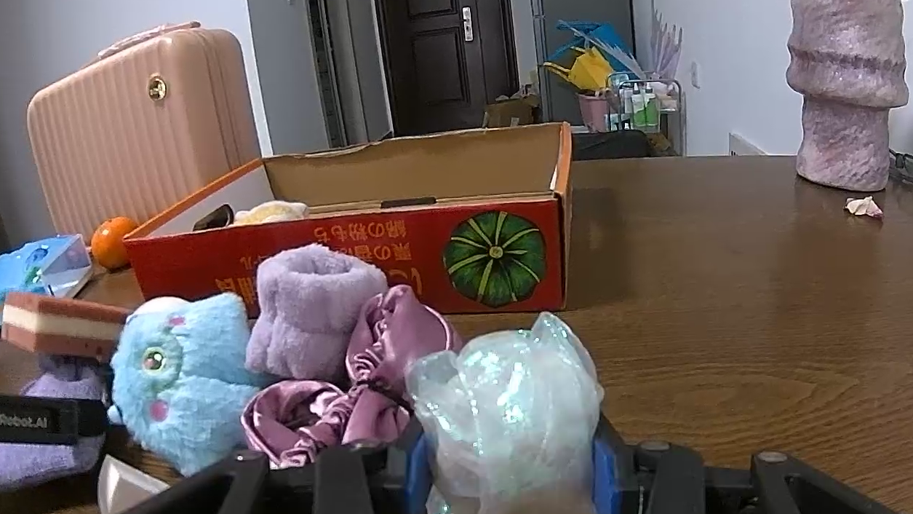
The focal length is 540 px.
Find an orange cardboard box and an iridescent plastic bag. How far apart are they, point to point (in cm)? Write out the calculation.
Orange cardboard box: pixel (463, 219), depth ≈ 29.3 cm
Iridescent plastic bag: pixel (507, 410), depth ≈ 11.6 cm
Gap across the image ≈ 7.0 cm
Depth gap = 29.3 − 11.6 = 17.7 cm
Total distance = √(gap across the image² + depth gap²) = √(7.0² + 17.7²) = 19.0 cm
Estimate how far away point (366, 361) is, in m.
0.216
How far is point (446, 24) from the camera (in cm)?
425.4
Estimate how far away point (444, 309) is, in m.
0.324
